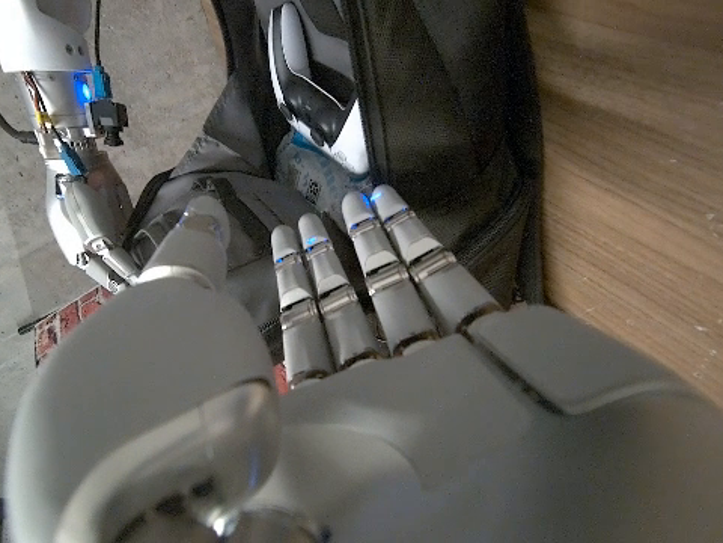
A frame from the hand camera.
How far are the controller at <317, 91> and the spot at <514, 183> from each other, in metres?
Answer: 0.188 metres
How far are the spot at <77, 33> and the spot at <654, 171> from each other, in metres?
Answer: 0.489 metres
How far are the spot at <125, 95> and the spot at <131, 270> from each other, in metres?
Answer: 0.706 metres
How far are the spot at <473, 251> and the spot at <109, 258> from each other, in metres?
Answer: 0.365 metres
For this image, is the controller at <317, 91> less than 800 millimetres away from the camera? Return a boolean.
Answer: true
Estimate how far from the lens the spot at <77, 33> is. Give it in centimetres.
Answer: 30.6 centimetres
